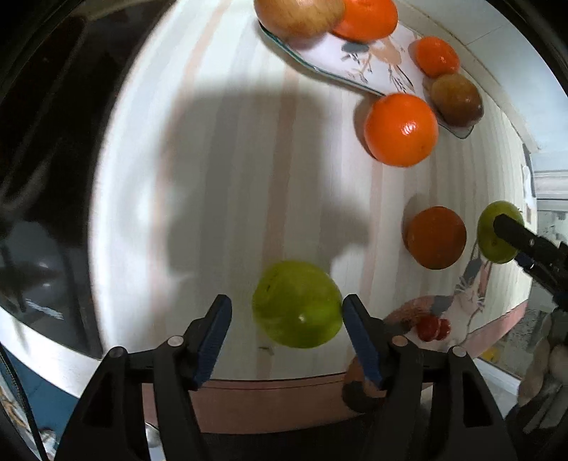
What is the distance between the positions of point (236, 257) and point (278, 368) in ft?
0.353

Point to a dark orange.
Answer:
(436, 238)

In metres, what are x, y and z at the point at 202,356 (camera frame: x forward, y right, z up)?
(0.070, -0.032, -0.044)

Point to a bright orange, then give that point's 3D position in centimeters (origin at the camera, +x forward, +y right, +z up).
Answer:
[401,129], at (12.1, 8.0, 7.7)

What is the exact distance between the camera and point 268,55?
14.0cm

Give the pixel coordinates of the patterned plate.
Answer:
(373,60)

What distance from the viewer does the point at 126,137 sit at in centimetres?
12.4

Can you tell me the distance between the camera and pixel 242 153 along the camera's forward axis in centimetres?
14.7

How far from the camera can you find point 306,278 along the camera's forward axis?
0.110 m

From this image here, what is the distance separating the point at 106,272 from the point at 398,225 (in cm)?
25.9

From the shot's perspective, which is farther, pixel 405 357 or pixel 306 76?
pixel 306 76

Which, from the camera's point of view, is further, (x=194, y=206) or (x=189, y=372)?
(x=194, y=206)

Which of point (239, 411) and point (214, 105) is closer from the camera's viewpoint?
point (214, 105)

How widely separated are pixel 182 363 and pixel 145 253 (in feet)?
0.349

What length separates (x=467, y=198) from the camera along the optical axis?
0.208 metres

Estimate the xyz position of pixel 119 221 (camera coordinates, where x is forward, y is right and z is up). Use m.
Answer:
(0.131, -0.129, 0.015)

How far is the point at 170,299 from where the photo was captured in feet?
0.478

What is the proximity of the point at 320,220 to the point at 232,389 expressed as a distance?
0.568ft

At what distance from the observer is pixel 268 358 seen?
0.168 metres

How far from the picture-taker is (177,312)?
0.485 feet
